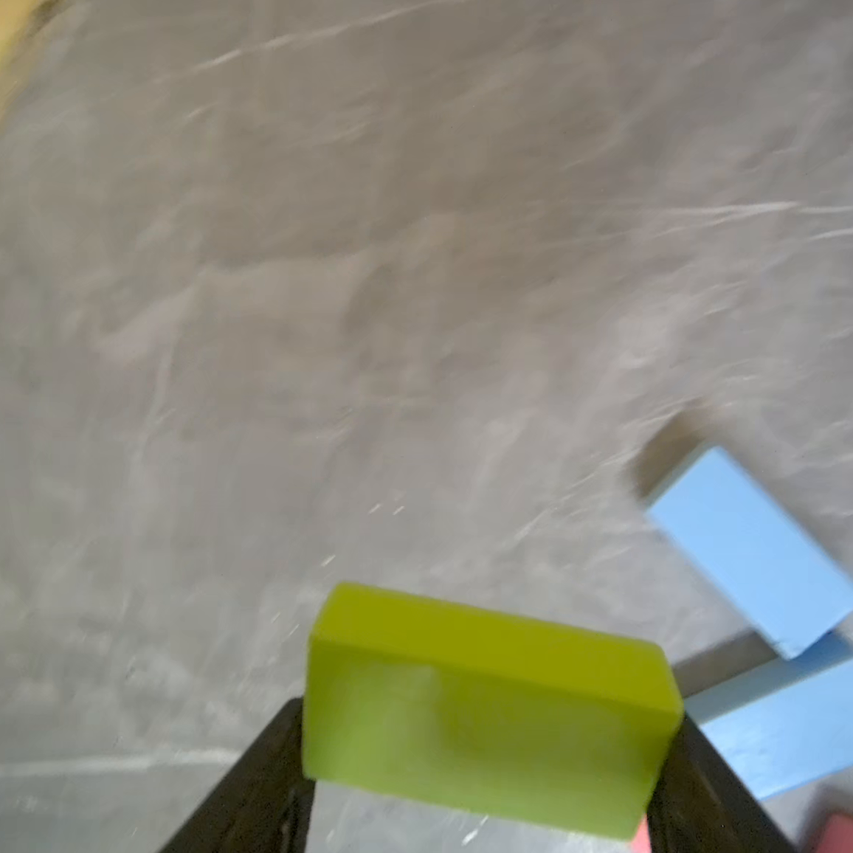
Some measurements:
If I drew a straight line from the light blue block at (790,590) to the green block at (476,710), how long would it be (inches)? Roughly is fine. Return JSON.

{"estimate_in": 5}

How long is the green block at (476,710) (inches)? Roughly is fine. Return JSON.

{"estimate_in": 2}

From this vantage point, how far off is the green block at (476,710) (inches)? Roughly is fine. Return JSON.

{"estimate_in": 3}

